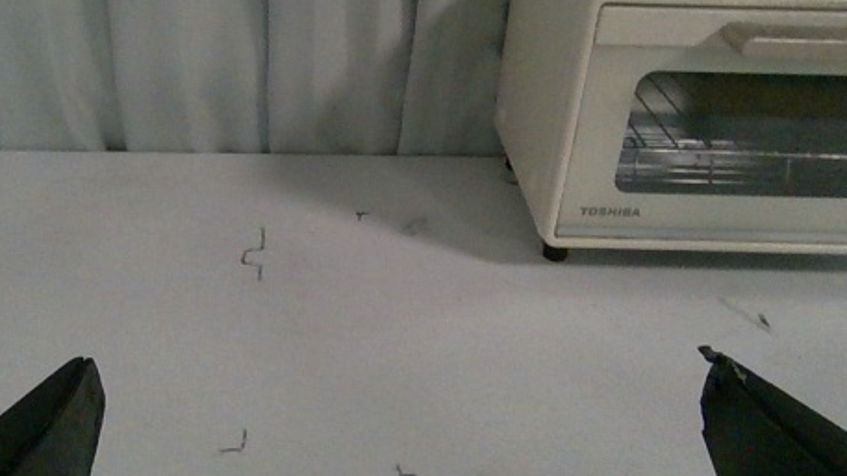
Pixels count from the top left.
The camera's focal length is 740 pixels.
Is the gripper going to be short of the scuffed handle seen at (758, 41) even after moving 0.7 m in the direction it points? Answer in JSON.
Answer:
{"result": false}
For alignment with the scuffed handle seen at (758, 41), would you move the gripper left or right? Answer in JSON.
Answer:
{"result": "right"}
